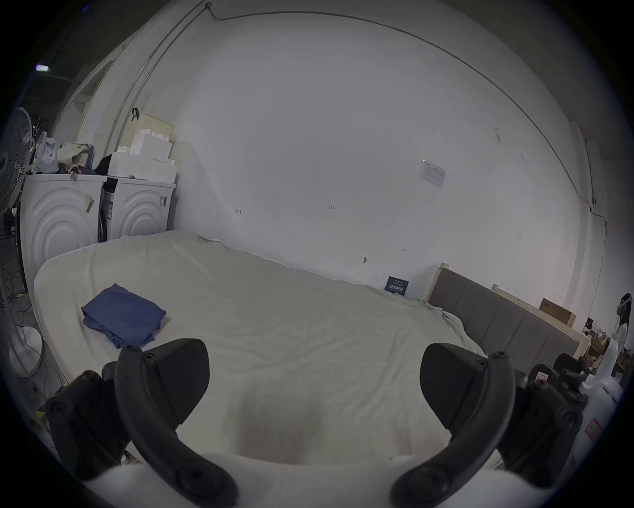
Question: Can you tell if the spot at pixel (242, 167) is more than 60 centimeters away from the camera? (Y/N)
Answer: Y.

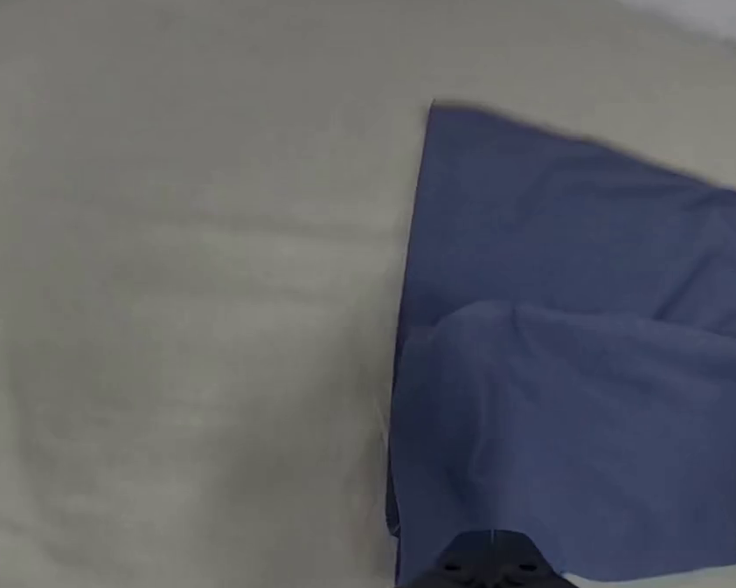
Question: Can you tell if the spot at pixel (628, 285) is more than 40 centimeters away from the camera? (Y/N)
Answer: N.

